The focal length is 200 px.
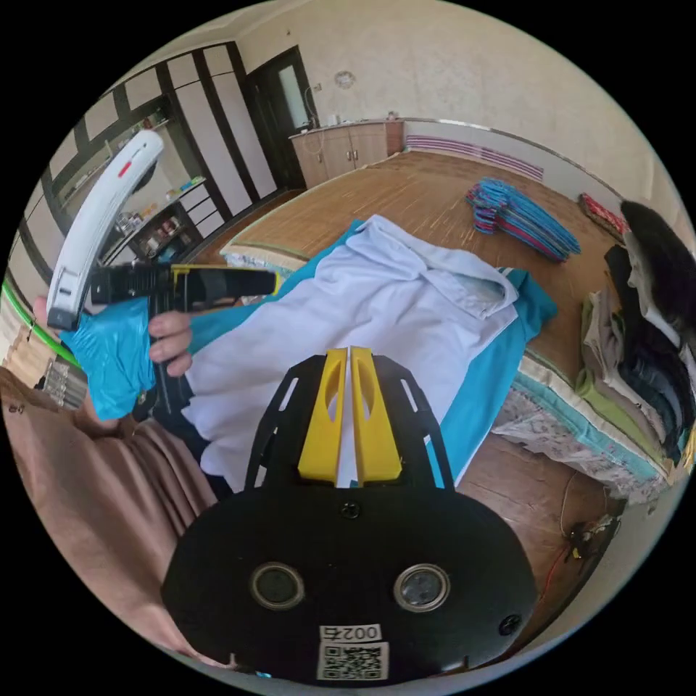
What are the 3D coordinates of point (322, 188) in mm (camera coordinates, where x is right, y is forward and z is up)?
(-157, 900, 890)

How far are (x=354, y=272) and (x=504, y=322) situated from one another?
0.324 metres

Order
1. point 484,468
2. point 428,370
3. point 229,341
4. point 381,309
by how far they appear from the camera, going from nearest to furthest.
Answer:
point 428,370, point 229,341, point 381,309, point 484,468

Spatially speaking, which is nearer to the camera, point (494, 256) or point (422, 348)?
point (422, 348)

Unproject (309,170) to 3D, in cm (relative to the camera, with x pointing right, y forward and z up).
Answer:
(-48.6, 181.4, 214.0)

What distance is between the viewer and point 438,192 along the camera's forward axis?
70.7 centimetres

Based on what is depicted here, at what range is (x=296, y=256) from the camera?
0.543 metres

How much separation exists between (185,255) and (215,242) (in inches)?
18.45

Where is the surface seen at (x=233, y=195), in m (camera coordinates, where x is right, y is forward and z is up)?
(-1.683, 2.098, 2.212)

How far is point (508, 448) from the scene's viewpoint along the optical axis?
65.7 cm

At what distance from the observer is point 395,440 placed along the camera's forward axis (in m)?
0.068

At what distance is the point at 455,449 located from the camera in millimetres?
254

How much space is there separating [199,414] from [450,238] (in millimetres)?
702

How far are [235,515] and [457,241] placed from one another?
0.670 metres

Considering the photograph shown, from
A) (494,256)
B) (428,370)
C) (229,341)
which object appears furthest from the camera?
(494,256)

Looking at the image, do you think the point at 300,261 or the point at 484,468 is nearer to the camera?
the point at 300,261

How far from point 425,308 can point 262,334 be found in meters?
0.294

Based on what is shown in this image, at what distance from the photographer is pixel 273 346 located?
0.320 meters

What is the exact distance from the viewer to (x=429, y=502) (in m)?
0.045

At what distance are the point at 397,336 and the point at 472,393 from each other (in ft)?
0.506

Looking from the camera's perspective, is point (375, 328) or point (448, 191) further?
point (448, 191)

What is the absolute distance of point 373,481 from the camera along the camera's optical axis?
0.058 m

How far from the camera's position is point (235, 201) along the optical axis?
2179mm
